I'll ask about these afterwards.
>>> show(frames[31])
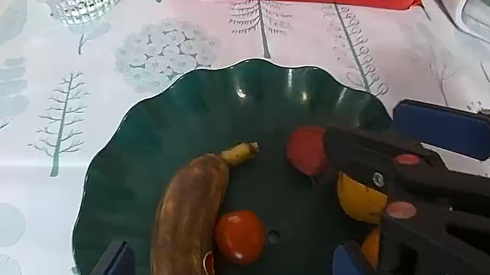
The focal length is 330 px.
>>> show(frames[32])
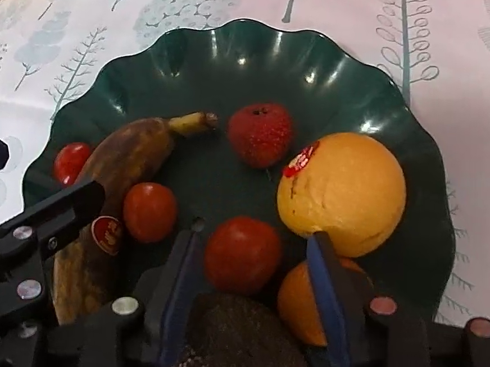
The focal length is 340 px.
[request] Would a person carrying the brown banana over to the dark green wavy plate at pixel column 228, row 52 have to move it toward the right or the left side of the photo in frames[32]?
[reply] Right.
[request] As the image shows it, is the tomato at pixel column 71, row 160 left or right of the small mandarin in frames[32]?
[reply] Left.
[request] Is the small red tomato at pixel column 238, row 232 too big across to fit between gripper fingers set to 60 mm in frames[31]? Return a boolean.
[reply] False
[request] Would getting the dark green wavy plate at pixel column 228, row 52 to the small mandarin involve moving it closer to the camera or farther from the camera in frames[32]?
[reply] Closer.
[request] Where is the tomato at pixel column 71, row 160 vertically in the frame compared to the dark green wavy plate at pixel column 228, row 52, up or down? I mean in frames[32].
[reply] Down.
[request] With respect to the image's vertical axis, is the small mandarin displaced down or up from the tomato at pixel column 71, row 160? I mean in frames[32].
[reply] Down.
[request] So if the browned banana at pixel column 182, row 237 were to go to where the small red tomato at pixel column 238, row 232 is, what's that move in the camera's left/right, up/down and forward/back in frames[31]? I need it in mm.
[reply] Right by 30 mm, then up by 1 mm, then forward by 11 mm.
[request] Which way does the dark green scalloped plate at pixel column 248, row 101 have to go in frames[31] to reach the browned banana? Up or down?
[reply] Down.
